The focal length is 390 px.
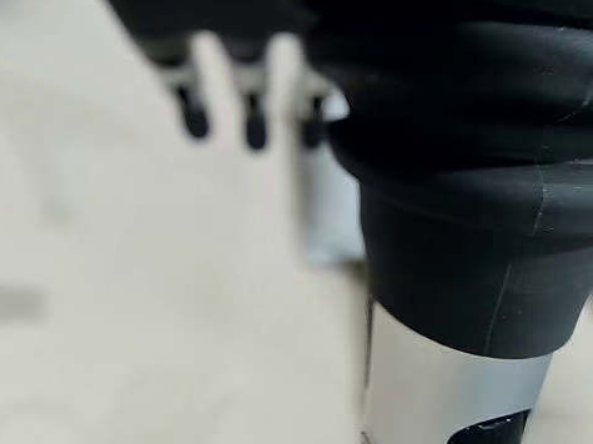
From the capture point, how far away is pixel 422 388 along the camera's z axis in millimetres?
101

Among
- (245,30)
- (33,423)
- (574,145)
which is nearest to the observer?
(574,145)

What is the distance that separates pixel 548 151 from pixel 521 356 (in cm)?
5.0

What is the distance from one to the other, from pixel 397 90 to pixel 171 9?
5.7 centimetres

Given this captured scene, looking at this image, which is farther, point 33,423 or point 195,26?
point 33,423

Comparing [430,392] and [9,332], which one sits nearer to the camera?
[430,392]

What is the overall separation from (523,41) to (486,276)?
4.6 cm

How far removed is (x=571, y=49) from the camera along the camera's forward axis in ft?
0.200

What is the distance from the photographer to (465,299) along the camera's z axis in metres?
0.087

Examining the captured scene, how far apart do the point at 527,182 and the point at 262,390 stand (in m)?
0.439

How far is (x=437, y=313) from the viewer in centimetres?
9.2

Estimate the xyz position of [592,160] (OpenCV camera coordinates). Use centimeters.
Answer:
(5.5, -1.2, 7.2)

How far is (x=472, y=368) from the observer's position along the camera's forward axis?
94mm

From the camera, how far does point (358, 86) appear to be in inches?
3.07

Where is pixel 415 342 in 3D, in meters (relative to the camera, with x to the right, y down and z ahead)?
(0.029, 0.030, 0.097)

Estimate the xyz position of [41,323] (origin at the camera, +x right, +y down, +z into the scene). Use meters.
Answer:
(-0.286, 0.114, 0.446)

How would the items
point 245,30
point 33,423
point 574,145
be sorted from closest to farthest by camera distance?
point 574,145 < point 245,30 < point 33,423

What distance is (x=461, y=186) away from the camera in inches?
2.83

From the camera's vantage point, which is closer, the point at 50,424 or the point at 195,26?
the point at 195,26

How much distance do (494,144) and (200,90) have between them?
12.7cm

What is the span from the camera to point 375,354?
0.137m

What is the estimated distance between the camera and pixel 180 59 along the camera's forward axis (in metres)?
0.119
